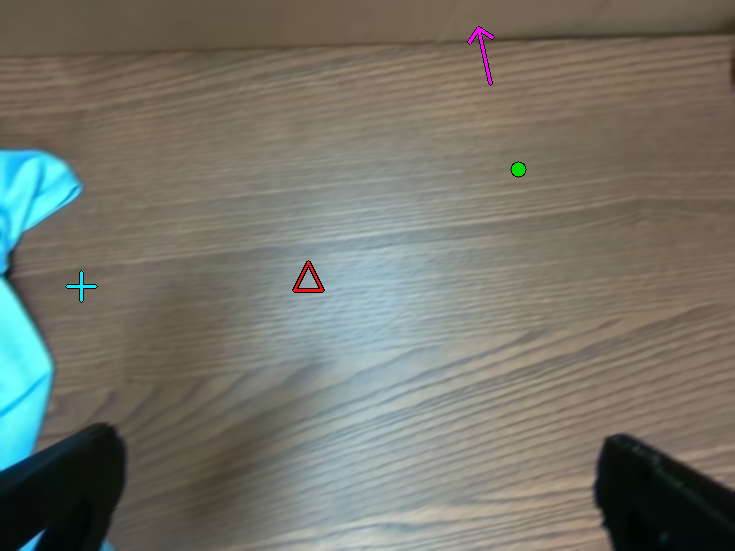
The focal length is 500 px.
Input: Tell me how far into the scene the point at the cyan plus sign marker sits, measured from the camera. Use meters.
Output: 0.357 m
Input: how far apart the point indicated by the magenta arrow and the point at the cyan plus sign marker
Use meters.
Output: 0.376 m
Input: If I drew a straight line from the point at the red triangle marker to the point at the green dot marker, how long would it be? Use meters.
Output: 0.202 m
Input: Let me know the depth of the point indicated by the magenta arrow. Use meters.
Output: 0.419 m
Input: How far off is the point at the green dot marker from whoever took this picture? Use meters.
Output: 0.428 m
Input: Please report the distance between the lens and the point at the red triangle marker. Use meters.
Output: 0.386 m
